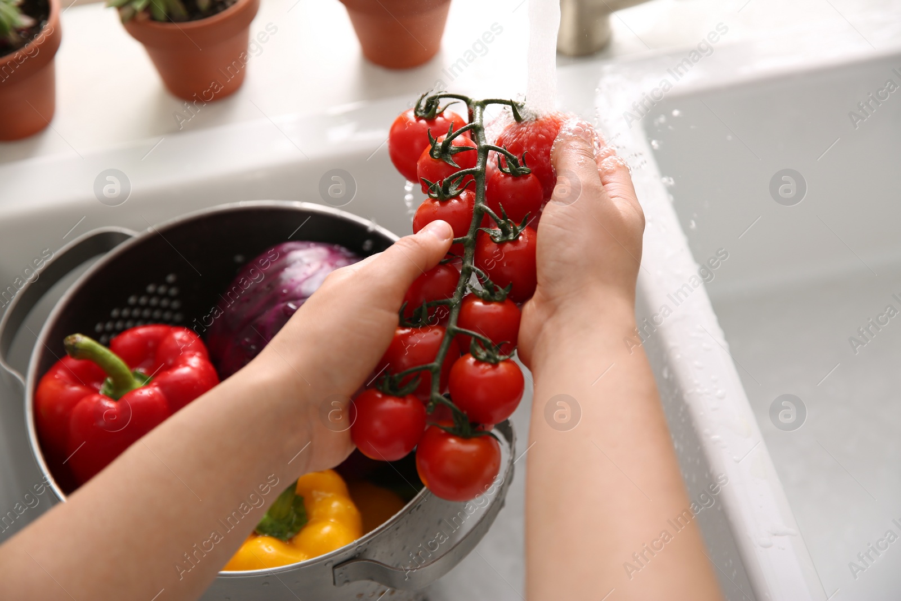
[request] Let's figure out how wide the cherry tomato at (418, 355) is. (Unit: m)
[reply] 0.027
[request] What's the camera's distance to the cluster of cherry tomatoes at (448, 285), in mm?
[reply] 374
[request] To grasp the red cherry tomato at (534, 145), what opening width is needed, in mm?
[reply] 34
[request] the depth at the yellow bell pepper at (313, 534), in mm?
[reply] 451
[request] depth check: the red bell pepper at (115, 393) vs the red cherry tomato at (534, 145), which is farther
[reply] red bell pepper
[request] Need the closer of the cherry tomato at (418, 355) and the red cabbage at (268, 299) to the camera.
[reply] cherry tomato
